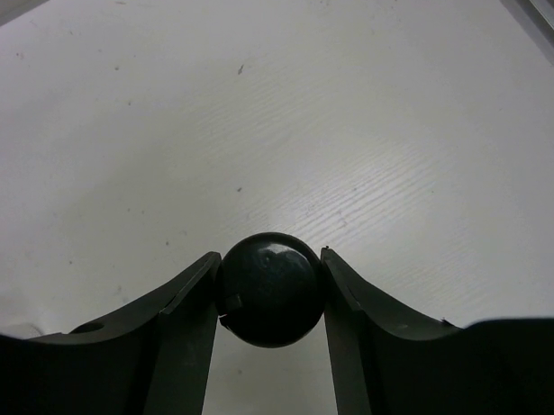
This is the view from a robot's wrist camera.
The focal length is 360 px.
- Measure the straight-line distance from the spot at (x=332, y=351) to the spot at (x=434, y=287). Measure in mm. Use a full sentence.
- The Euclidean distance from the spot at (x=332, y=351) to the spot at (x=434, y=287) measures 136 millimetres.
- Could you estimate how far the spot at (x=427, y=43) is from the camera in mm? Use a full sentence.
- The distance from the camera to the spot at (x=427, y=43) is 253 millimetres.
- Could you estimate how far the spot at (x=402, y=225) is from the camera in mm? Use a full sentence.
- In camera coordinates, the spot at (x=402, y=225) has a depth of 230 millimetres.
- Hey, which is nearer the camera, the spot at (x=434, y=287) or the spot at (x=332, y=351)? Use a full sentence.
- Of the spot at (x=434, y=287) and the spot at (x=332, y=351), nearest the camera position is the spot at (x=332, y=351).
